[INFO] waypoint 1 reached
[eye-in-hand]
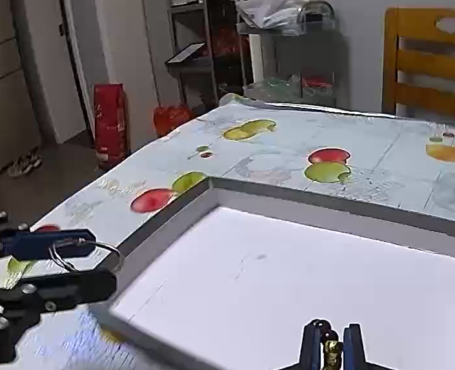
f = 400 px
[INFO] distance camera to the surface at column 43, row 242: 0.224m.
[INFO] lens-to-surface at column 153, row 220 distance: 0.376m.
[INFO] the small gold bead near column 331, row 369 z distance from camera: 0.107m.
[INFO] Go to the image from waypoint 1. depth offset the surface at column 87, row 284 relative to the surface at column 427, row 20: -0.824m.
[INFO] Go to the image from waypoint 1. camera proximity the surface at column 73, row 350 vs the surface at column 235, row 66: The surface at column 73, row 350.
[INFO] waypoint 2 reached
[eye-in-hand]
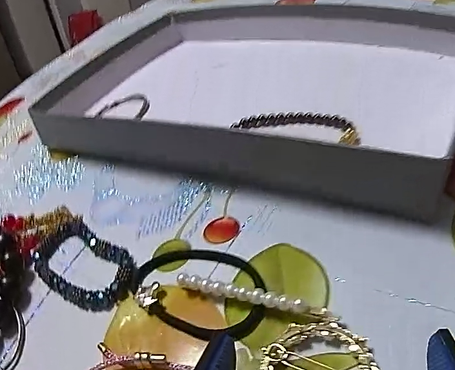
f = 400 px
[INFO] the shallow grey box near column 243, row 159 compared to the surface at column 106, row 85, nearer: The shallow grey box near column 243, row 159.
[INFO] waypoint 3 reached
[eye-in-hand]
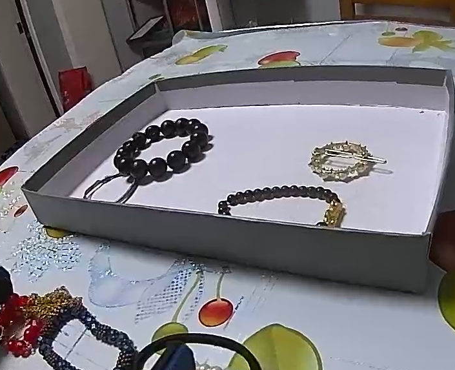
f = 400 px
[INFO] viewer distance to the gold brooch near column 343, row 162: 0.253m.
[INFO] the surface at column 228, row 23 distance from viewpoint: 1.545m.
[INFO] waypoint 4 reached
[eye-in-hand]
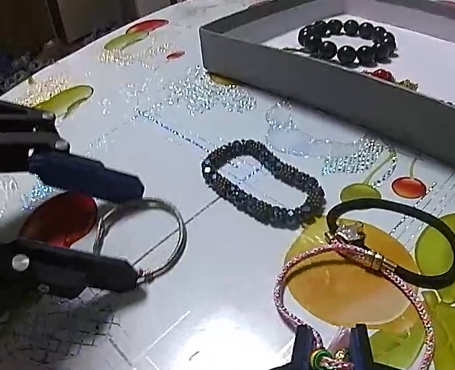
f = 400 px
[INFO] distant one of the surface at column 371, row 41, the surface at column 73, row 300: The surface at column 371, row 41.
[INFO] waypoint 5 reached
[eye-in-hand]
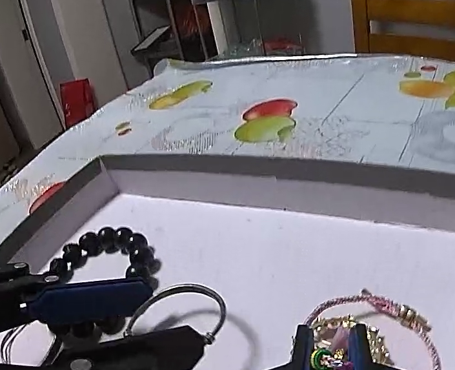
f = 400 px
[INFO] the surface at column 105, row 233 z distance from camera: 0.255m.
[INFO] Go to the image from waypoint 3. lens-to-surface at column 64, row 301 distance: 0.220m.
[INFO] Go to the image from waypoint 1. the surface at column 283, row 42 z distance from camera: 1.498m.
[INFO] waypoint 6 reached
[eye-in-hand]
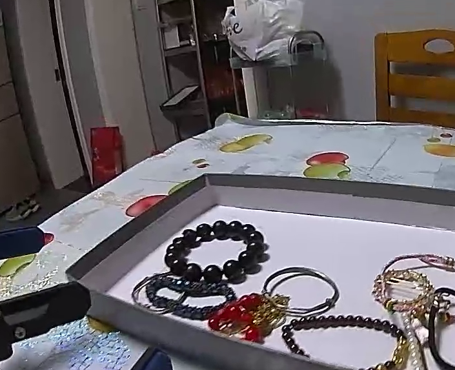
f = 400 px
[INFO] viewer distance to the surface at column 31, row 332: 0.148m.
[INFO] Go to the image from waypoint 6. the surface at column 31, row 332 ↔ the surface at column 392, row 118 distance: 1.232m.
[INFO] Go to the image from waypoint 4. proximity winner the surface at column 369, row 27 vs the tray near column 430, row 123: The tray near column 430, row 123.
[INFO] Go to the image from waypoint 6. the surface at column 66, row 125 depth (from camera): 3.345m.
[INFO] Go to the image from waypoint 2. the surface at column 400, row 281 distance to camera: 0.139m.
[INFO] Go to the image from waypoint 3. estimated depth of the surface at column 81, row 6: 2.221m.
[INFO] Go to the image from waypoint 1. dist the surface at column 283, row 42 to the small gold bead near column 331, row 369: 1.533m.
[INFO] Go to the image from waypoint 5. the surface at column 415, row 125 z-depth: 0.297m.
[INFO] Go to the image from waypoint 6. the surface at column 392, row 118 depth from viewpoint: 1.184m.
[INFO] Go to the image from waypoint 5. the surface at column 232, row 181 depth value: 0.248m.
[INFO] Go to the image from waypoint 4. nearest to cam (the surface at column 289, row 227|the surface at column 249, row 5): The surface at column 289, row 227.
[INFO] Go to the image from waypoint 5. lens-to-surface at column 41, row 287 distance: 0.165m.
